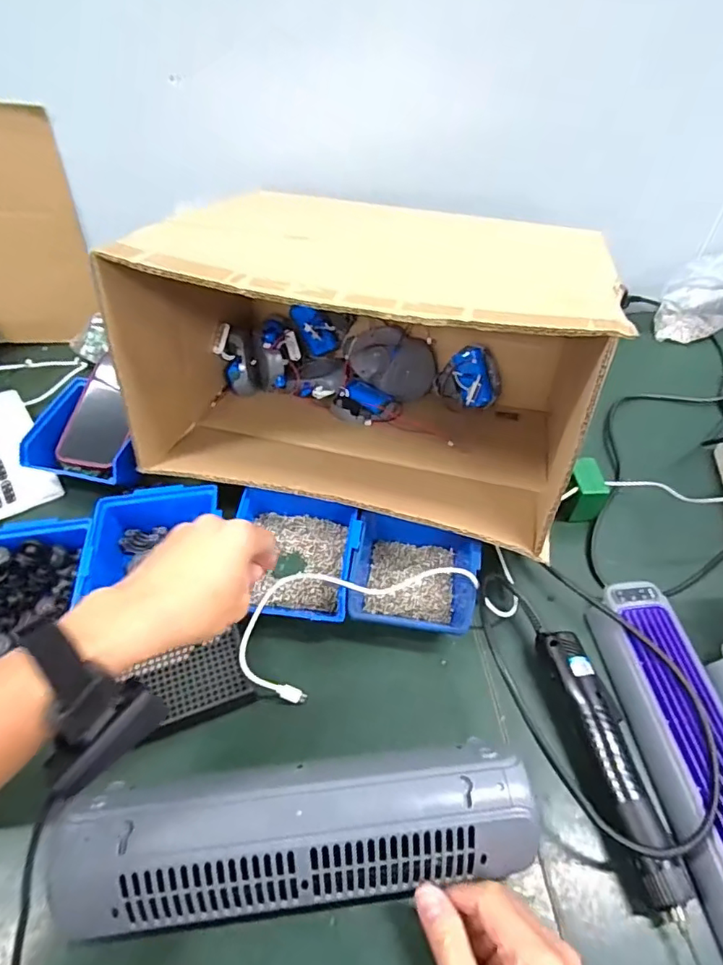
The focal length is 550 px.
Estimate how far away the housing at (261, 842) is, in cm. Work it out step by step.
Opposite edges: (46, 873), (535, 801)
Physical size ~ 32.8 cm
Apparent size = sqrt((535 - 46)**2 + (873 - 801)**2) = 494 px
Distance from the camera = focal length * physical size / apparent size = 550 * 32.8 / 494 = 36.5 cm
